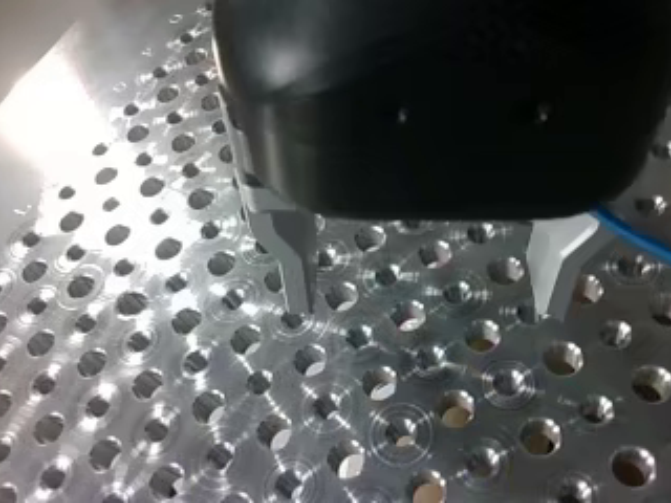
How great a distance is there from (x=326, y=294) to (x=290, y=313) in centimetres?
1.1

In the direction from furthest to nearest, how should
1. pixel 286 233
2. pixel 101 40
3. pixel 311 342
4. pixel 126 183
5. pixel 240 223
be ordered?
pixel 101 40
pixel 126 183
pixel 240 223
pixel 311 342
pixel 286 233

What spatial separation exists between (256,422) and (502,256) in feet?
0.254

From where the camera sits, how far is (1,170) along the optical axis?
24.2 centimetres

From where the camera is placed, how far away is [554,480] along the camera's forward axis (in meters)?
0.135

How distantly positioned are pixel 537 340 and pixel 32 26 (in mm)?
261

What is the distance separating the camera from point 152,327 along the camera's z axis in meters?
0.186

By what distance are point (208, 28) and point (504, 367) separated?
0.602 feet

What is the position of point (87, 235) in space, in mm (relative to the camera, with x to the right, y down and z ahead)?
(-80, -5, 213)

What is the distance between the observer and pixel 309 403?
0.160 m

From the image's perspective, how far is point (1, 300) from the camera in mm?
206

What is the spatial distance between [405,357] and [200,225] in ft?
0.268

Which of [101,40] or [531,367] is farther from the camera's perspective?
[101,40]

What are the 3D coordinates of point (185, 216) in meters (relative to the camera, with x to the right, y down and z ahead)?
(-0.047, -0.011, 0.207)

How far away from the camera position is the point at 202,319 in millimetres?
183

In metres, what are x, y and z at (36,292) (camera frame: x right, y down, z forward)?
(-0.092, 0.013, 0.204)

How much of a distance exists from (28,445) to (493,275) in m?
0.132

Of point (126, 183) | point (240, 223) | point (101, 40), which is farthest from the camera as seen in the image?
point (101, 40)

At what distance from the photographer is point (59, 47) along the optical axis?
0.915 ft

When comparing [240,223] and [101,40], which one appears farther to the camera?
[101,40]

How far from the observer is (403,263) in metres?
0.176

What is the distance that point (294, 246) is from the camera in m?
0.141
